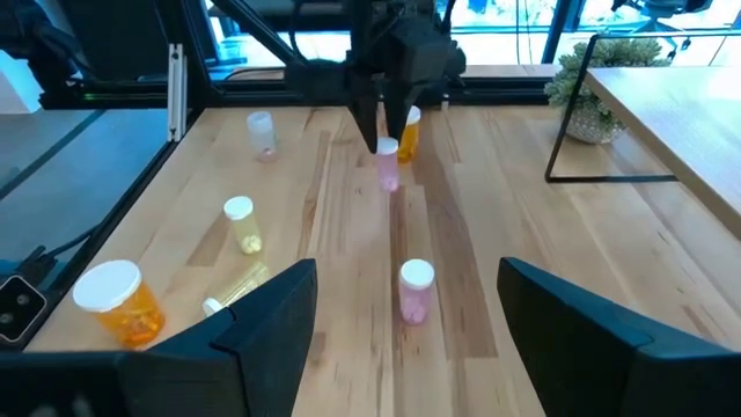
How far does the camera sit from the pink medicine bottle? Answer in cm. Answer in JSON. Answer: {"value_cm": 43.9}
